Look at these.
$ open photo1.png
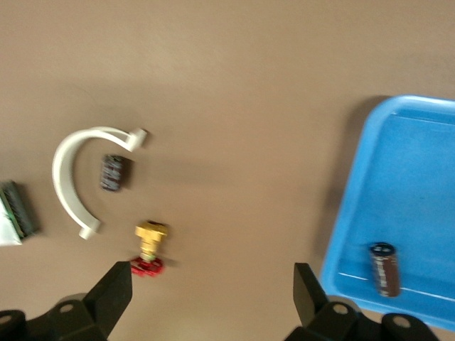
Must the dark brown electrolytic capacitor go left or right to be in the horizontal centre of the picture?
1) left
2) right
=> 1
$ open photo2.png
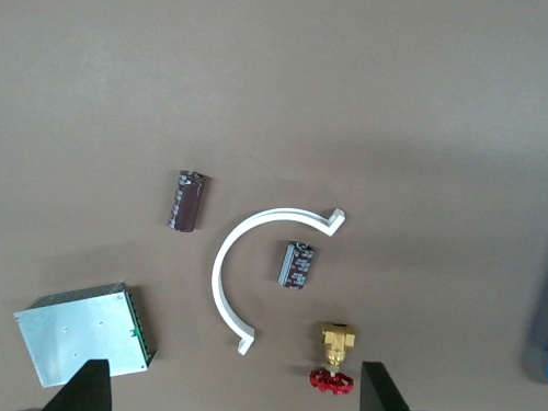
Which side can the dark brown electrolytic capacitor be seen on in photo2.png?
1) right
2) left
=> 2
